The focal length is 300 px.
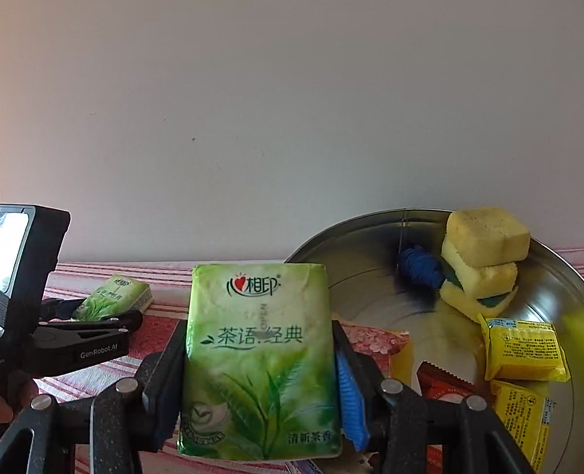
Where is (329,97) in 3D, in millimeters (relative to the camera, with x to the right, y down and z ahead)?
(34, -117, 233)

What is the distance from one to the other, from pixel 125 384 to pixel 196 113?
0.231m

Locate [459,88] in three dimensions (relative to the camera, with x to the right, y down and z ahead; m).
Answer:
(0.157, -0.135, 0.221)

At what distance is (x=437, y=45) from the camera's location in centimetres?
20.3

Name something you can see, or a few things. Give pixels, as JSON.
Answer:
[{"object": "pink packet", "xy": [371, 339]}, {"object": "red packet", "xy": [445, 385]}]

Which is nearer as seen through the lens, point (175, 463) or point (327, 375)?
point (327, 375)

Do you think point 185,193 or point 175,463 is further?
point 185,193

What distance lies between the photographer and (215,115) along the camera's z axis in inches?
9.48

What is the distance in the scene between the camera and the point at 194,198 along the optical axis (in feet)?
0.916

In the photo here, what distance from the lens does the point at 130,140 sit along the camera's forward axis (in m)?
0.249

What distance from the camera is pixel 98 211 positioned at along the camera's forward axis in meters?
0.285

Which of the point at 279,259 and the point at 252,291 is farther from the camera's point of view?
the point at 279,259

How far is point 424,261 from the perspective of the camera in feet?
0.804

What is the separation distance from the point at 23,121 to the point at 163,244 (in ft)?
0.780

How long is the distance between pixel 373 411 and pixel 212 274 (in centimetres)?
7.6

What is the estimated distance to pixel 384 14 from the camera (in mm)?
194

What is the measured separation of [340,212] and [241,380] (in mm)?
216

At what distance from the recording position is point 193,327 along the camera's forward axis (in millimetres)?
99
